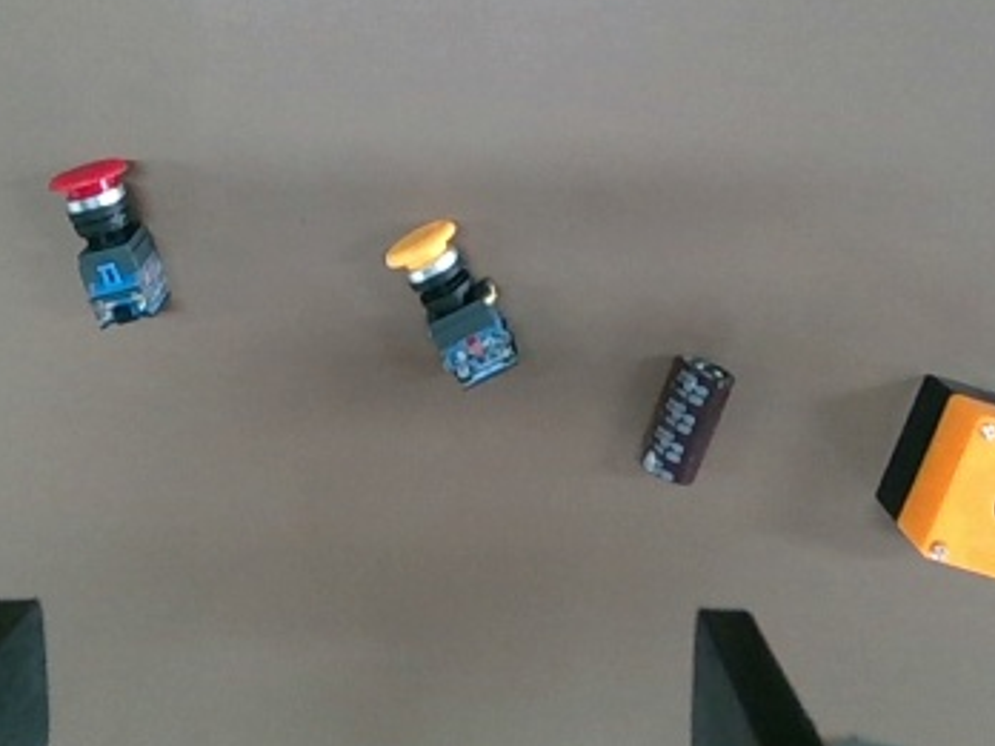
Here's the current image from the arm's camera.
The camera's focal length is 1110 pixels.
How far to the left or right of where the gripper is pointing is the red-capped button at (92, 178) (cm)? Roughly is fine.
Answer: 16 centimeters to the left.
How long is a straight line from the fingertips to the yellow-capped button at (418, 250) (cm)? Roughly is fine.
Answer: About 38 centimeters.
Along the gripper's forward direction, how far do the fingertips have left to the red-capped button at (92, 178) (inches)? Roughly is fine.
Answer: About 15 inches.
